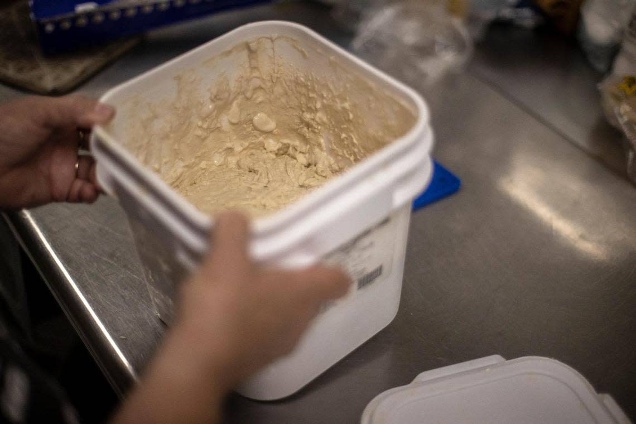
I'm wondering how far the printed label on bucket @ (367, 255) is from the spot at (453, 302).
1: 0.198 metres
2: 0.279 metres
1
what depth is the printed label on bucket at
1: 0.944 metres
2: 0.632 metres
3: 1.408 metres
2
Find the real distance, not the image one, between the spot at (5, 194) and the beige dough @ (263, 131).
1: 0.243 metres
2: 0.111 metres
1
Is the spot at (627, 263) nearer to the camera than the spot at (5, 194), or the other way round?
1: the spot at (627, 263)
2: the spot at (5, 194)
2
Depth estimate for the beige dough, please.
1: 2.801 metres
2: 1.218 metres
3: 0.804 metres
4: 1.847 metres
3
